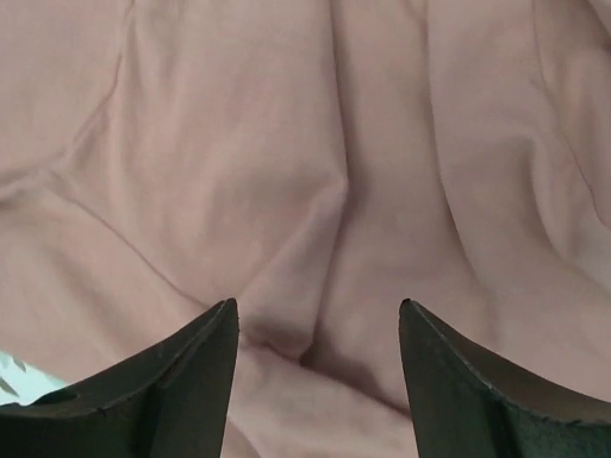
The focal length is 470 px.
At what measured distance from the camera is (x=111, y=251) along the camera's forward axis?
24.0cm

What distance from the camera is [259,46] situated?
19.2cm

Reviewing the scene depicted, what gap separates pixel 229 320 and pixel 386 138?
0.098m

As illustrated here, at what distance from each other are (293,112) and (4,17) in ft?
0.469

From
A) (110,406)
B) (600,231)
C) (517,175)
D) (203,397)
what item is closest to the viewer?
(110,406)

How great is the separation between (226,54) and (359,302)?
12.0cm

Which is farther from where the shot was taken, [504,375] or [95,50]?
[95,50]

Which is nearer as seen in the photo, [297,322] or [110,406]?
[110,406]

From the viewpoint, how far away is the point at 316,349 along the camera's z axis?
223mm

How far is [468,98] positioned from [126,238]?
169 mm

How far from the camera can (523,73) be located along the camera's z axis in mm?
167

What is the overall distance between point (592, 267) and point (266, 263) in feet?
0.433

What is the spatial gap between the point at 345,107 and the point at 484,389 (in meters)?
0.135

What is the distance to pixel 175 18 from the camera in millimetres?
198

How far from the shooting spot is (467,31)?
16.8 cm

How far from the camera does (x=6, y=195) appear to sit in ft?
0.806

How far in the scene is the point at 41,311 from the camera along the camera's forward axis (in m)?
0.266

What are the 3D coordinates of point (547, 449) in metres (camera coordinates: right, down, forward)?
(0.028, 0.025, 0.051)

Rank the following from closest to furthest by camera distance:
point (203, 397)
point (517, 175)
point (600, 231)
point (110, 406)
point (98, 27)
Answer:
point (110, 406)
point (203, 397)
point (600, 231)
point (517, 175)
point (98, 27)

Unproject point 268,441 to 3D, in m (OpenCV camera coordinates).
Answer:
(-0.018, 0.104, 0.223)

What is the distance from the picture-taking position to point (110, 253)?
0.240m

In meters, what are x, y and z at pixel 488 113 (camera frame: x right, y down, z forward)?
(0.068, -0.043, 0.174)

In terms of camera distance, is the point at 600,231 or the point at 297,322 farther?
the point at 297,322
